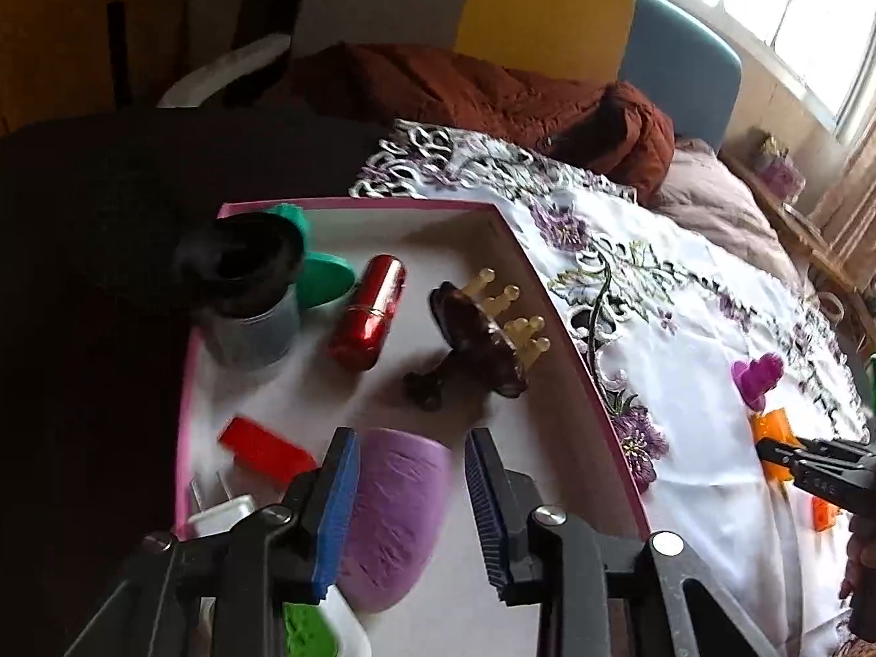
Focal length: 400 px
Operator: If the red block near (264, 451) were pushed directly away from the centre of the photo, which way would it move in the image, right or left?
Robot: left
Operator: If an ultrasonic sensor beside the lens pinged both, which echo would return first: the white-and-green plug or the red cylinder near (369, 311)?
Robot: the white-and-green plug
Operator: If the photo were flipped vertically, which side would the red block near (264, 451) be on, right or left?
Robot: left
Operator: Which has less clearance from the photo's top edge, the red cylinder near (369, 311) or the white-and-green plug?
Robot: the red cylinder
